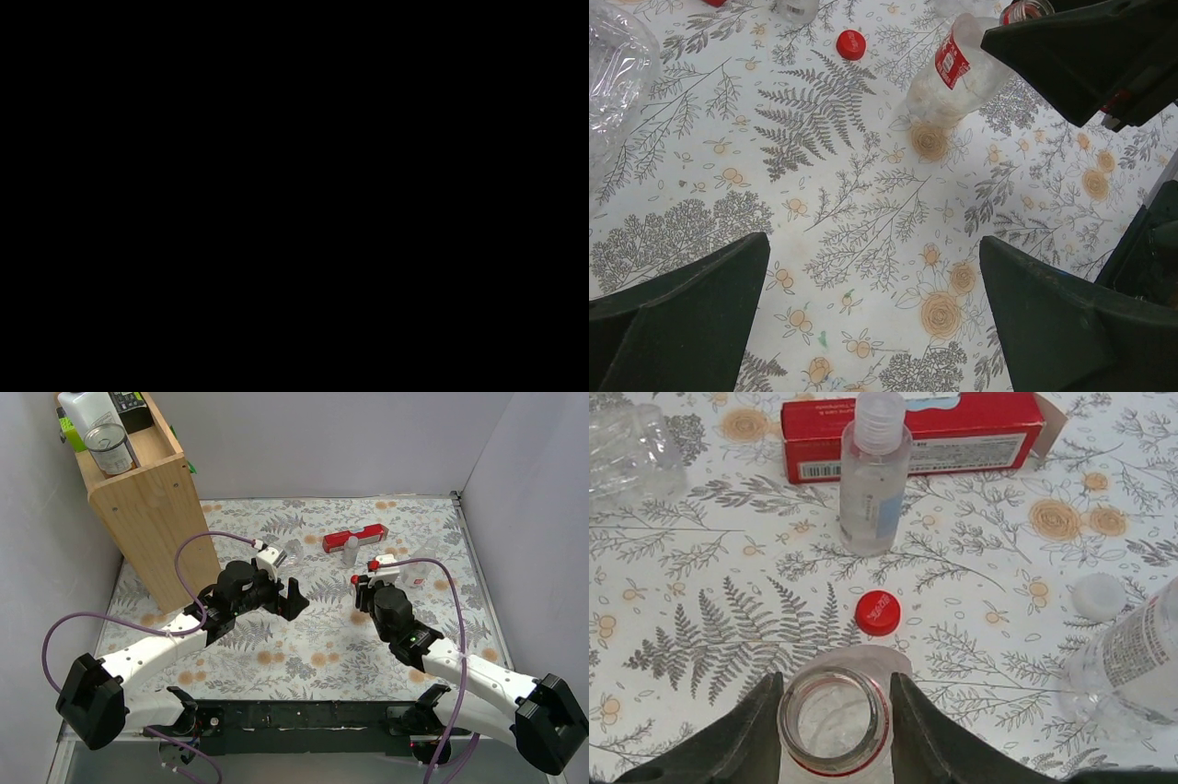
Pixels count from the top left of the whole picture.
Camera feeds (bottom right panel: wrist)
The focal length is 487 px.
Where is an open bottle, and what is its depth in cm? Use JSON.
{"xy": [834, 748], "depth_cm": 12.8}
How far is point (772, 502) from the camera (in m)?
0.37
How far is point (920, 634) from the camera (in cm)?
32.3
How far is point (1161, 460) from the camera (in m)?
0.40
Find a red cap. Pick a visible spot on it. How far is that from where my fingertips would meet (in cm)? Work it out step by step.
Where the fingertips would meet: at (838, 686), depth ≈ 14.9 cm
Red cap: at (877, 609), depth ≈ 31.7 cm
Forward = object depth − fingertip depth = 31.7 − 14.9 = 16.8 cm
Right of the fingertips ≈ 2.4 cm
Down from the fingertips ≈ -2.9 cm
Straight-line distance = √(forward² + right² + down²) = √(16.8² + 2.4² + (-2.9)²) = 17.2 cm
